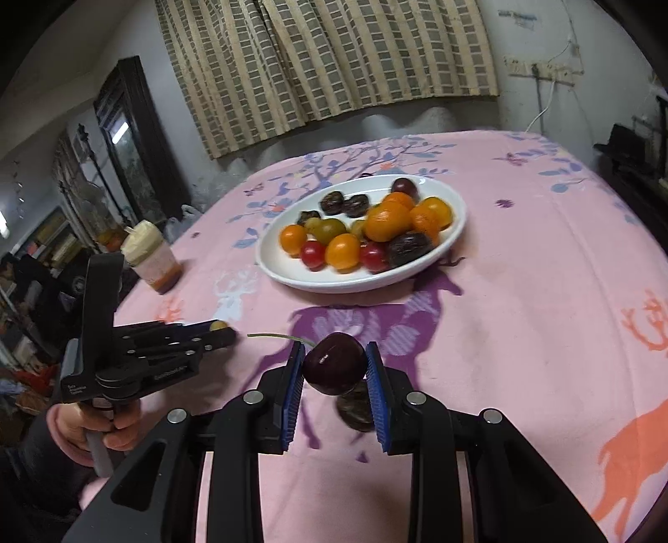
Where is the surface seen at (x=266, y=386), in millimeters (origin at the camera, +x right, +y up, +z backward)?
(-25, -37, -85)

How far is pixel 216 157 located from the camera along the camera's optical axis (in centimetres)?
117.5

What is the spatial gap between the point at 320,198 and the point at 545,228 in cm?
32.6

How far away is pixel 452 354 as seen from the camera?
0.169m

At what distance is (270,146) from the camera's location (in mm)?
1131

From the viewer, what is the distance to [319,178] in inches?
20.57

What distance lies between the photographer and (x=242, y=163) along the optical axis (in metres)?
1.245

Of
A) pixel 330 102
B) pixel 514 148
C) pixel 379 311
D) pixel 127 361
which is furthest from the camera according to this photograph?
pixel 330 102

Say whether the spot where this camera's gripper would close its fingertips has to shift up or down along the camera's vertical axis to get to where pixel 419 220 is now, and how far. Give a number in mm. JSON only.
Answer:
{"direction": "up", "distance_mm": 97}

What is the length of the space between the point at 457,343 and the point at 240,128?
4.255 ft

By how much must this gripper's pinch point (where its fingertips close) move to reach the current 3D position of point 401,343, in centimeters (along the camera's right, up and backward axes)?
(4.9, -0.9, -6.2)

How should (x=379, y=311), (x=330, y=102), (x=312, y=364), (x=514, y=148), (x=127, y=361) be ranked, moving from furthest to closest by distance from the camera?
(x=330, y=102), (x=514, y=148), (x=379, y=311), (x=127, y=361), (x=312, y=364)

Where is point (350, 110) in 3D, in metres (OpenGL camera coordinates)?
(0.055, 0.669, -0.827)

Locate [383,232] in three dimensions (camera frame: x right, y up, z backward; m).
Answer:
(0.040, 0.045, -0.214)

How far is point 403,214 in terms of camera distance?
211 millimetres

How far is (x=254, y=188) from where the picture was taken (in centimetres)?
62.6

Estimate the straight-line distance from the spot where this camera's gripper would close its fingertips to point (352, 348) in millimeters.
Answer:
20

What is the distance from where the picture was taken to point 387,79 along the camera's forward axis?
0.718m

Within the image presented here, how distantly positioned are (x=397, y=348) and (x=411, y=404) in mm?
120

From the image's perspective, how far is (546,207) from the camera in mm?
239

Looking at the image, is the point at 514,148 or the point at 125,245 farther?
the point at 514,148

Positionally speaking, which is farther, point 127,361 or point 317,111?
point 317,111

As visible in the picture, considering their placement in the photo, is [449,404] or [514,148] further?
[514,148]

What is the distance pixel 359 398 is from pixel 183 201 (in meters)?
1.758

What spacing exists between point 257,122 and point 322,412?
1.132 meters

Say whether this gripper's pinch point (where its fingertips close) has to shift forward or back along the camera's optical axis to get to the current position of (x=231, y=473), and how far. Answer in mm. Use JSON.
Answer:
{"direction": "back", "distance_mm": 85}

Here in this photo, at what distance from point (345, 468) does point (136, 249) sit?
1.400 feet
